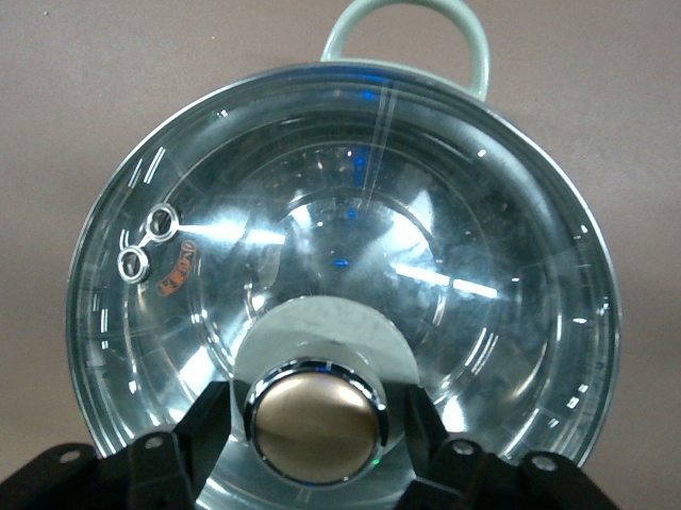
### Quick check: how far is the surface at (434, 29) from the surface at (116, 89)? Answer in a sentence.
I'd say 226 mm.

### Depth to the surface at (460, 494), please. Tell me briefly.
87 mm, roughly.

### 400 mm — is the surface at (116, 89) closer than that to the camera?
yep

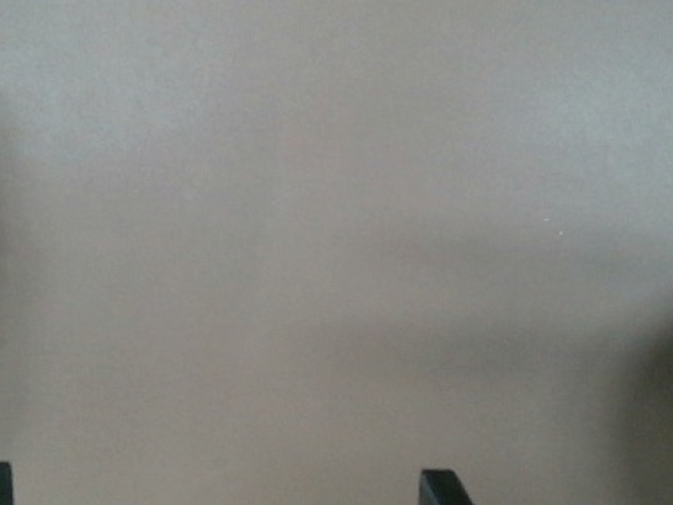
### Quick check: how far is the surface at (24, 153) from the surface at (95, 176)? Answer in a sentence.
I'd say 65 mm.

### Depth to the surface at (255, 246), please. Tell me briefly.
599 mm, roughly.

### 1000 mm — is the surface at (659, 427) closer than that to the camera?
yep

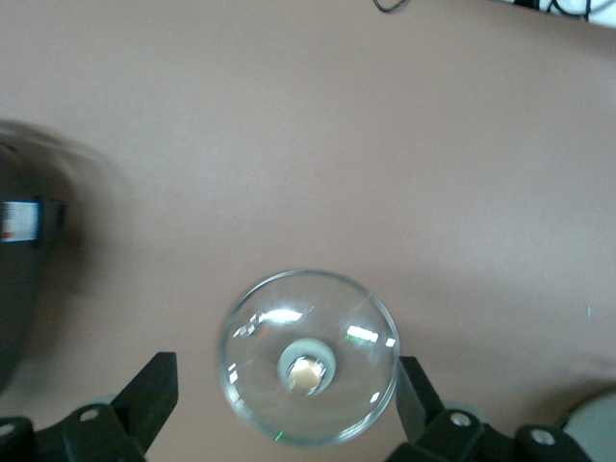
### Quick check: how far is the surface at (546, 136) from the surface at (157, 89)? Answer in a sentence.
I'd say 514 mm.

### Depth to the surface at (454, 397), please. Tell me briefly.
499 mm, roughly.

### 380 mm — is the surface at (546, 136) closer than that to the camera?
nope

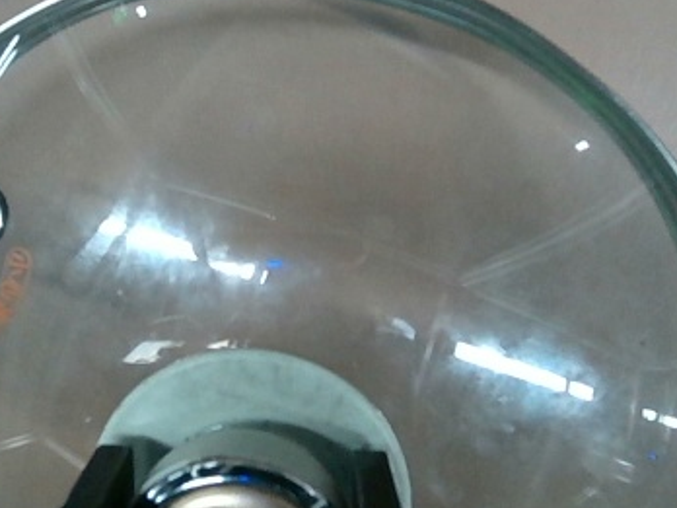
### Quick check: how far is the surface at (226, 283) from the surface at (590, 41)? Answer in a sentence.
I'd say 127 mm.

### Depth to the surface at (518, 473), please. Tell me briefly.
244 mm, roughly.

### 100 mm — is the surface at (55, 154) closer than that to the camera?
nope

